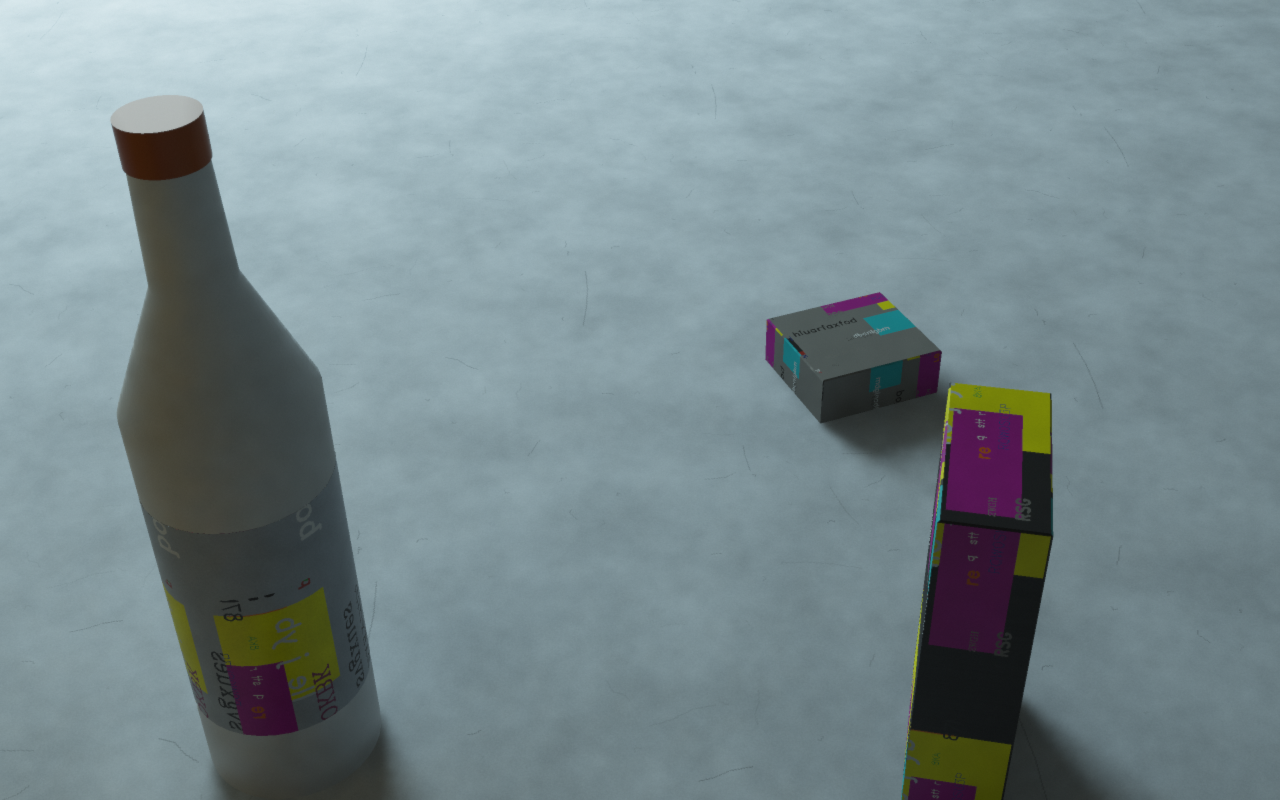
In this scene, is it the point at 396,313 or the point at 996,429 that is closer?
the point at 996,429

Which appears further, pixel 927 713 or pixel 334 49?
pixel 334 49

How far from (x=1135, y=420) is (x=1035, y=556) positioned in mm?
351

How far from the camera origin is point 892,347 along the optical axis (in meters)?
0.855

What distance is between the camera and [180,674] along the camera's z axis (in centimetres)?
69.6

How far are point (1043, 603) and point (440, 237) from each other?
1.656 feet

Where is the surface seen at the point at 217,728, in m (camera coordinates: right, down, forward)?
(-0.177, 0.138, 0.619)

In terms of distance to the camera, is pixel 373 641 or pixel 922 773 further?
pixel 373 641

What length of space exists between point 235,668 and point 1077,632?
38.9 centimetres

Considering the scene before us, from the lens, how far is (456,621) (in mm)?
721

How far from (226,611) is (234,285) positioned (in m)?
0.132

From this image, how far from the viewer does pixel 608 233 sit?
1.033 metres

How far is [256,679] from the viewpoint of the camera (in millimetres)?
592

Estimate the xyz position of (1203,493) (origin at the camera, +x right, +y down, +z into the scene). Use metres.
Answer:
(0.302, 0.050, 0.790)

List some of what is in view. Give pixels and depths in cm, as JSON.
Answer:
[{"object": "box", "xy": [980, 592], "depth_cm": 54.1}]

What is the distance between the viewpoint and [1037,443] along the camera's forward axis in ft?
1.844

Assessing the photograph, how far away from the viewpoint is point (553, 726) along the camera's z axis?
0.665 meters

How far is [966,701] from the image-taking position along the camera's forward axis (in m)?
0.574
